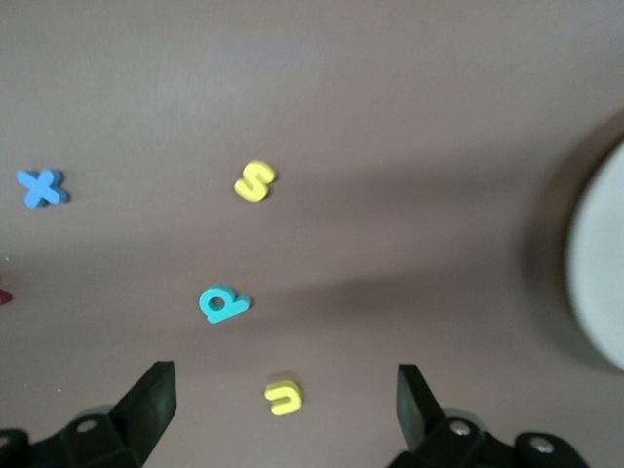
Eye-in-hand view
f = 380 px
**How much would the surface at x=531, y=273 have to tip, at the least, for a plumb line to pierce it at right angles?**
0°

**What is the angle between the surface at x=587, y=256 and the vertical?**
58°

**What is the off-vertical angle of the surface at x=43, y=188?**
88°

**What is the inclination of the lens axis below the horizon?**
75°

